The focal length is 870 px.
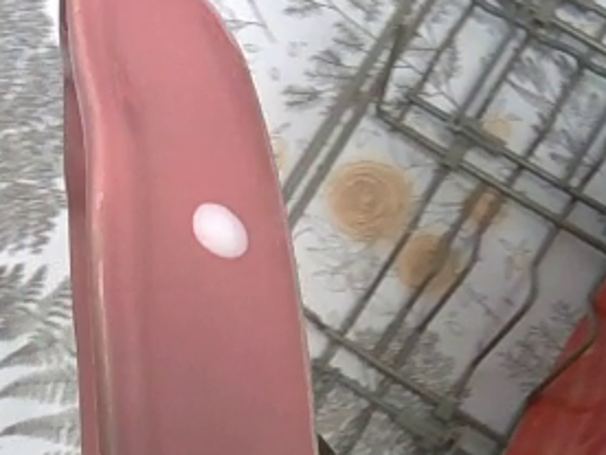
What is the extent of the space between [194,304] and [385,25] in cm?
37.0

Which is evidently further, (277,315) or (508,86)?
(508,86)

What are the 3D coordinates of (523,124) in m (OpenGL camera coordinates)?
(0.104, 0.048, -0.428)

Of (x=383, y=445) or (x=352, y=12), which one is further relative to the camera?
(x=352, y=12)

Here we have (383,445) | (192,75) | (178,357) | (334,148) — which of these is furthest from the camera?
(334,148)

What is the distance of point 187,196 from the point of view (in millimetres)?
97

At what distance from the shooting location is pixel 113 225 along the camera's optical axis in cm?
9.0

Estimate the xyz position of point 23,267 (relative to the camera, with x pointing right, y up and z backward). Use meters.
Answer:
(-0.136, -0.019, -0.412)

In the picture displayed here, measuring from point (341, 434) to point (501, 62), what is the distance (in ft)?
0.640

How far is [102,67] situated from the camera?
10.4cm

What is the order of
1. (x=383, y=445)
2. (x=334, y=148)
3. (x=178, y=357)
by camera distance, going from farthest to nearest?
(x=334, y=148), (x=383, y=445), (x=178, y=357)

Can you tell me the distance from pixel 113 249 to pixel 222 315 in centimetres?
1.4

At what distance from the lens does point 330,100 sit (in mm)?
433

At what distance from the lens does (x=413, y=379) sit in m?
0.398

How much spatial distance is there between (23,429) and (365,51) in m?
0.247

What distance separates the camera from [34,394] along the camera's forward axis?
0.397 metres

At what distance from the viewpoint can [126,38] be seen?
0.110 meters

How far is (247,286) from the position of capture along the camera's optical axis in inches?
3.77

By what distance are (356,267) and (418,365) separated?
0.055 metres

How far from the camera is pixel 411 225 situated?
1.365 ft

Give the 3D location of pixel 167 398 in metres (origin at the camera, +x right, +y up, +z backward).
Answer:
(-0.014, -0.017, -0.085)

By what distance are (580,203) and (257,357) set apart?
35.2 centimetres

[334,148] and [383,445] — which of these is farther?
[334,148]
